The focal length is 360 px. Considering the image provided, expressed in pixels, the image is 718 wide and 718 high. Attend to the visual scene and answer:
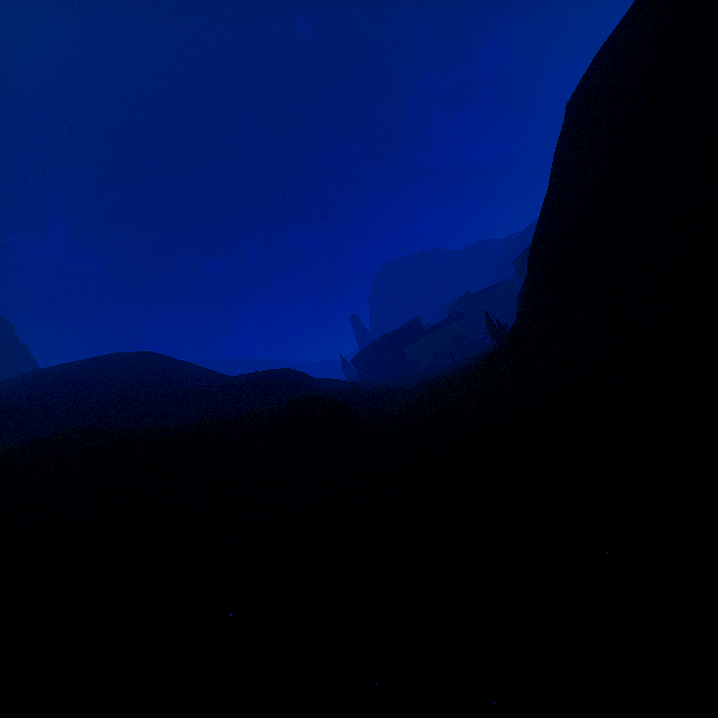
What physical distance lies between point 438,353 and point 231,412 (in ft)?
146

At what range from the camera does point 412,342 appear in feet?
238

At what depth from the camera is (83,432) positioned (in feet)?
66.3

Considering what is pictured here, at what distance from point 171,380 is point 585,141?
4345cm

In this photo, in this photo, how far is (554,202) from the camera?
16.3m

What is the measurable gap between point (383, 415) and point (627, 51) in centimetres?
1952

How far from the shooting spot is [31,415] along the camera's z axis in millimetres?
30938

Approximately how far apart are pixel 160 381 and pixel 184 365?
1028 cm

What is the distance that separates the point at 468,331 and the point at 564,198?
2296 inches

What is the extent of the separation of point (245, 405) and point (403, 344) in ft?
161

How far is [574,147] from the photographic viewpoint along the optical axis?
15664 mm

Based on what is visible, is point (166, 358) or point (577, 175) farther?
point (166, 358)

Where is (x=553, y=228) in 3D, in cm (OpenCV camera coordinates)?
(859, -577, 1584)

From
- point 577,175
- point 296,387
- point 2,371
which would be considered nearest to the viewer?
point 577,175

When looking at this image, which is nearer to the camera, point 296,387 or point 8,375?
point 296,387

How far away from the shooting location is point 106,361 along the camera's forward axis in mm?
49094

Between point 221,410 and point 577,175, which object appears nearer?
point 577,175

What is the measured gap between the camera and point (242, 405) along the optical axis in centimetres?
3453

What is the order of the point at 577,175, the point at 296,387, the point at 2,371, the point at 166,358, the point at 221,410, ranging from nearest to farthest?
1. the point at 577,175
2. the point at 221,410
3. the point at 296,387
4. the point at 166,358
5. the point at 2,371

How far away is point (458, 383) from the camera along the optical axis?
67.1ft

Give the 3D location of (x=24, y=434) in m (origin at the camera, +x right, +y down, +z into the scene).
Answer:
(-25.97, 5.87, 27.84)

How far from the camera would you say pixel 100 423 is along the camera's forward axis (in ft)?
92.1

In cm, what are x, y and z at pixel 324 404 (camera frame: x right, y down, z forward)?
(-179, 238, 1878)
